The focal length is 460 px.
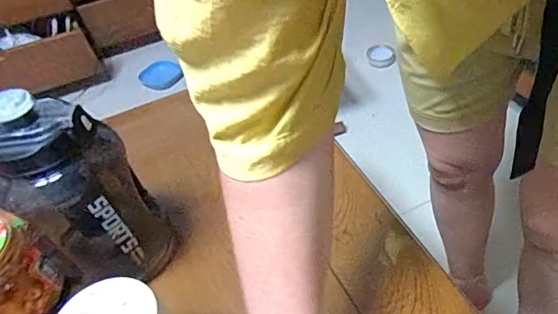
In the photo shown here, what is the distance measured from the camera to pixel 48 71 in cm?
182.8

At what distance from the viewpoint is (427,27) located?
0.468 metres

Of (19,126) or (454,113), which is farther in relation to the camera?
(454,113)

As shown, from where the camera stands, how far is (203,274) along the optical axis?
0.561 metres

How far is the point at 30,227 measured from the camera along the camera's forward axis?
0.522 m

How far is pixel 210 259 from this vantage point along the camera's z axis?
0.580 m

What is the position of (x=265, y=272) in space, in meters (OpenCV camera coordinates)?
(-0.008, 0.082, 0.322)

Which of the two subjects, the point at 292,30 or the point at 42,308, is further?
the point at 42,308

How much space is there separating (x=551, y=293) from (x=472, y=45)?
1.663ft

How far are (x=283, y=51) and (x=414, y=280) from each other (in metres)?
0.339

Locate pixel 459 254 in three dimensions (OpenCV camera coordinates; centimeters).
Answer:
(34.3, 18.4, 81.1)

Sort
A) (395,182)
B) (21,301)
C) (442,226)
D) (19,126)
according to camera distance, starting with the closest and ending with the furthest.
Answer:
1. (19,126)
2. (21,301)
3. (442,226)
4. (395,182)

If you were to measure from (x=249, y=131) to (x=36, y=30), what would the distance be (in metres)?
1.894

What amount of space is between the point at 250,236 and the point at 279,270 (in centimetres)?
3.1

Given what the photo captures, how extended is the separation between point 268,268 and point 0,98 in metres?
0.292

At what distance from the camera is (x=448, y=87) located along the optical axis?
1.901 ft

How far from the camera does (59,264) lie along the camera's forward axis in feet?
1.798

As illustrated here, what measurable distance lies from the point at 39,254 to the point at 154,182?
0.575 ft

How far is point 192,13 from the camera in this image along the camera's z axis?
25.7 cm

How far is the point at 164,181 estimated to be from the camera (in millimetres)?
674

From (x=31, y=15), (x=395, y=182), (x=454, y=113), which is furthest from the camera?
(x=31, y=15)

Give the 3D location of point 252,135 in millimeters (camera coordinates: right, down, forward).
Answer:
(-15, -13, 305)

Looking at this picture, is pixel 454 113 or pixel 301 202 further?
pixel 454 113
